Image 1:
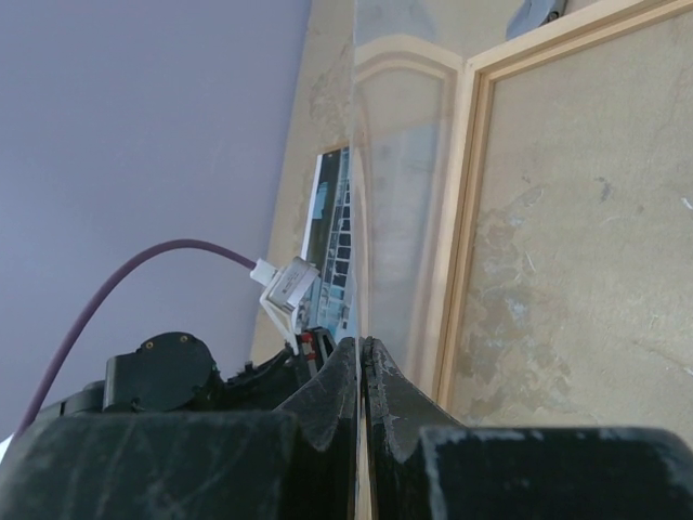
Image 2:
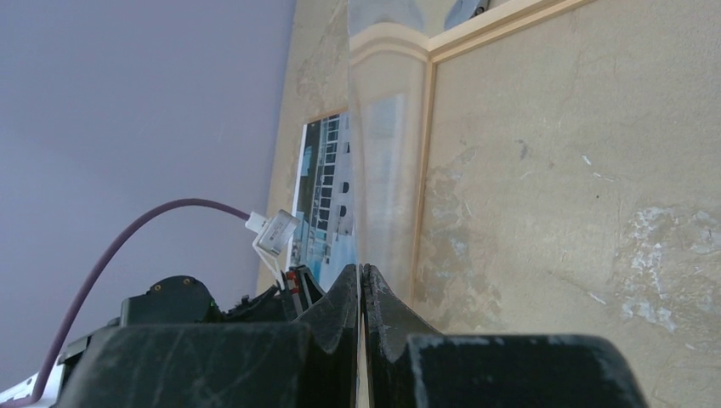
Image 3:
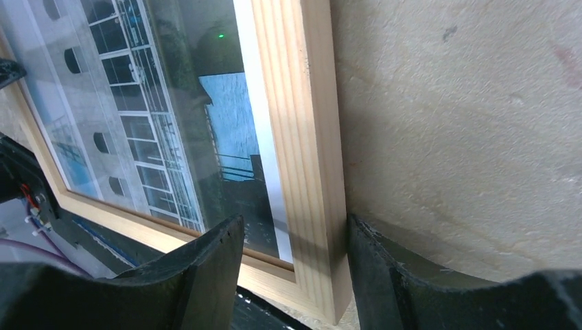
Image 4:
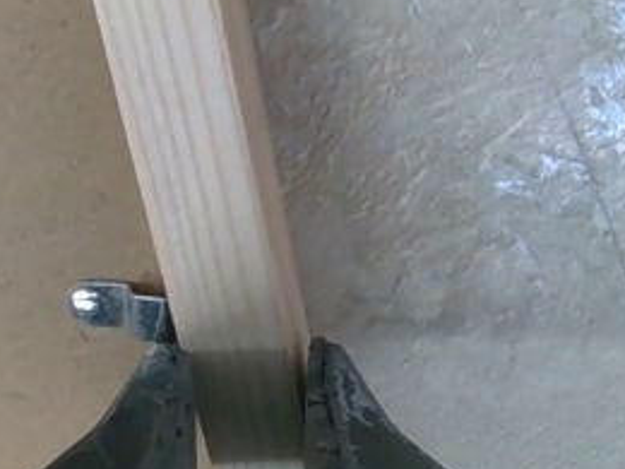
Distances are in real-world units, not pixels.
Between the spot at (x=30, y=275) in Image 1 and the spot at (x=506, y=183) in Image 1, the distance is 68.1 cm.
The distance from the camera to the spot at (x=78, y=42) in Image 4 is 13.9 cm.
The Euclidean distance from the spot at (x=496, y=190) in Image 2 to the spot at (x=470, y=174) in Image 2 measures 3.6 cm.
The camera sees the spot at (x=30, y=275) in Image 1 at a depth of 70.6 cm.
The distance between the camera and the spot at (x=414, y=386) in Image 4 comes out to 16.4 cm.
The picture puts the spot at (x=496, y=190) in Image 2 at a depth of 33.2 cm.
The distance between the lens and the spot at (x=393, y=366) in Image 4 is 16.3 cm.
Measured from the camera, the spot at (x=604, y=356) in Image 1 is 29.5 cm away.
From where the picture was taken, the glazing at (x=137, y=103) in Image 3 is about 19.2 cm away.
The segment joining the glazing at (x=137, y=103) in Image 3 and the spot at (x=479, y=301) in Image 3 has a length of 20.7 cm.
